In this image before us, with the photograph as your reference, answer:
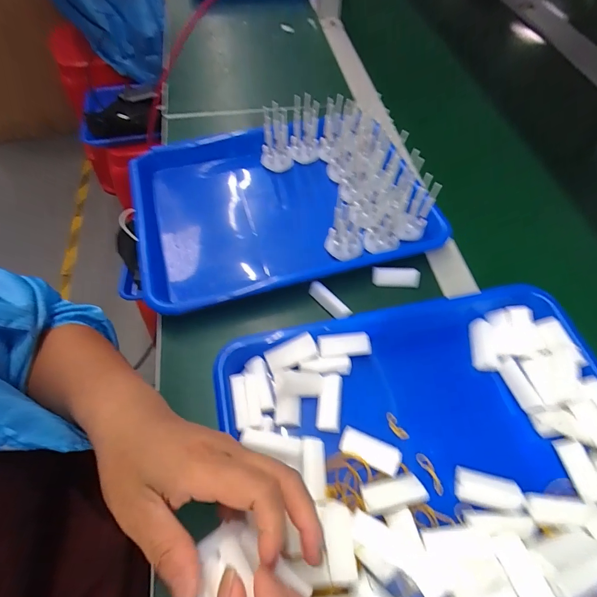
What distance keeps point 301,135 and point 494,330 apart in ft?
1.062

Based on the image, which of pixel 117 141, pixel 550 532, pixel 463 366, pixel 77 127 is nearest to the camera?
pixel 550 532

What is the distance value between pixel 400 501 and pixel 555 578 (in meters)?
0.101

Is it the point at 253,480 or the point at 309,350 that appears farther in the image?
the point at 309,350

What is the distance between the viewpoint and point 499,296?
0.345 meters

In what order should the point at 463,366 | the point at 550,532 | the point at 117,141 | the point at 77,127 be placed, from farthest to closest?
1. the point at 77,127
2. the point at 117,141
3. the point at 463,366
4. the point at 550,532

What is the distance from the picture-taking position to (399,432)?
0.300 metres

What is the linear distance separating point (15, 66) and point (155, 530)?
158.4cm

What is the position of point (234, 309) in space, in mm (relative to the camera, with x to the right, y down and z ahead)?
(-66, 12, 369)

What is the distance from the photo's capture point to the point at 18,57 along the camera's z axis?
116.8 cm

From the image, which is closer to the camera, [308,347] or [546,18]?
[308,347]

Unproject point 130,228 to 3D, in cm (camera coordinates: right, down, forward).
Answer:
(-36.8, -15.3, 78.3)

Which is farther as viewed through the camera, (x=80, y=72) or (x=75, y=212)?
(x=75, y=212)

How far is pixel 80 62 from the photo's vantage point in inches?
37.90

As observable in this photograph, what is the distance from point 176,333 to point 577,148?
1.313 meters

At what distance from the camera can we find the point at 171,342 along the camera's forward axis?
0.350m

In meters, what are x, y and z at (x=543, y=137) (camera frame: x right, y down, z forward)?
(0.747, -0.488, 1.068)

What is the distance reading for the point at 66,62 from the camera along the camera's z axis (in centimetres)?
98.2

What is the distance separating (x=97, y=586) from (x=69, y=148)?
1452 mm

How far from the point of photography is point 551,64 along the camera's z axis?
3.013 ft

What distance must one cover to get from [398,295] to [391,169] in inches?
5.35

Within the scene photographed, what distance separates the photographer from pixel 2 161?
1.318 m

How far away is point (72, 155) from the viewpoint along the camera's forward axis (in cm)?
129.1
